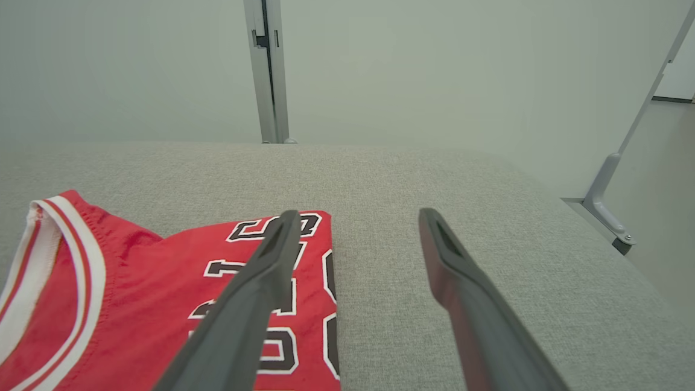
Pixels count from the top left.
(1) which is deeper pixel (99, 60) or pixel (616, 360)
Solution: Pixel (99, 60)
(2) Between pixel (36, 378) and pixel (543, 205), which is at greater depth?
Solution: Pixel (543, 205)
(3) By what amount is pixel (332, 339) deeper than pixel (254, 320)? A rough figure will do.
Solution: 4 inches
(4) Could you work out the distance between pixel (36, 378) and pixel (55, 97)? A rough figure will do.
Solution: 34 inches
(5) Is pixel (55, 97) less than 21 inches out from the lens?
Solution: Nope
